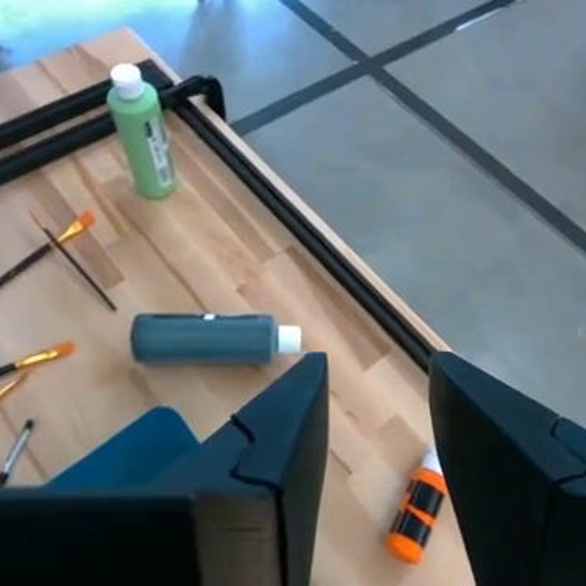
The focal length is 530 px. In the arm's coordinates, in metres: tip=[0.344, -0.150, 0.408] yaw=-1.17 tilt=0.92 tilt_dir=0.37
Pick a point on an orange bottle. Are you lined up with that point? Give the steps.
Orange bottle: at (428, 490)
Going straight down, the gripper lands at: (332, 559)
Gap right in the picture ≈ 0.084 m
Gap up in the picture ≈ 0.053 m
Picture right, in the arm's axes = (cos(yaw), sin(yaw)) = (cos(-1.17), sin(-1.17)) = (0.390, -0.921)
Picture up, in the arm's axes = (-sin(yaw), cos(yaw)) = (0.921, 0.390)
Move = gap right · picture right + gap up · picture up = 0.084 · (0.390, -0.921) + 0.053 · (0.921, 0.390) = (0.082, -0.057) m
Target = tip + move = (0.344, -0.150) + (0.082, -0.057) = (0.426, -0.207) m
Distance to move = √(0.082² + (-0.057)²) = 0.100 m
Lined up (within 0.02 m)? 0.100 ≥ 0.02, so no
